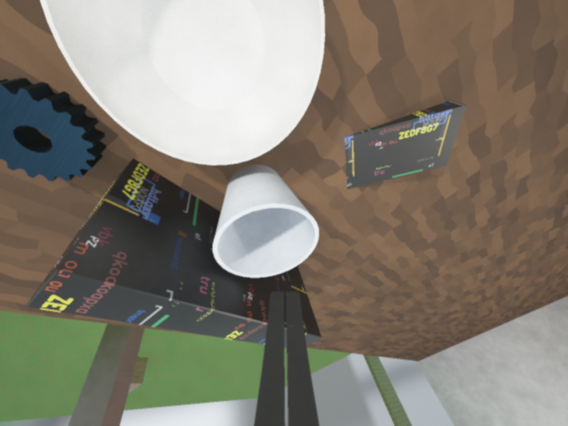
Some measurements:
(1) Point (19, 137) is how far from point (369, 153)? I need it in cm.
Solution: Around 26.7cm.
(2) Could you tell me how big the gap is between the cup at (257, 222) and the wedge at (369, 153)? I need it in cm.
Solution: Around 6.9cm.
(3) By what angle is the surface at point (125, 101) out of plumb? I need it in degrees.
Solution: Around 43 degrees.
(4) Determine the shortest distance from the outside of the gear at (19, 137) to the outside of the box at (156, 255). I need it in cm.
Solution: Around 1.6cm.
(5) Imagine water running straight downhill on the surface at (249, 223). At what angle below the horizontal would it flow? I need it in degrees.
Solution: Around 81 degrees.
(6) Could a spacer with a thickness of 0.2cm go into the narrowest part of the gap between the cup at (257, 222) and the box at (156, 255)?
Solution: Yes.
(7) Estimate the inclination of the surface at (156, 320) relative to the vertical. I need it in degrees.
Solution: Around 90 degrees.
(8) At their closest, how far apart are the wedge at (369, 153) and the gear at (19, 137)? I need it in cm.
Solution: Around 19.6cm.
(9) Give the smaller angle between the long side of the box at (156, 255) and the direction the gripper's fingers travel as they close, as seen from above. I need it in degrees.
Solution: Around 51 degrees.
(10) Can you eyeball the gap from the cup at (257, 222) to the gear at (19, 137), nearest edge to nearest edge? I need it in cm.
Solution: Around 9.1cm.
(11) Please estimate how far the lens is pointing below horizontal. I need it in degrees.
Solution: Around 48 degrees.
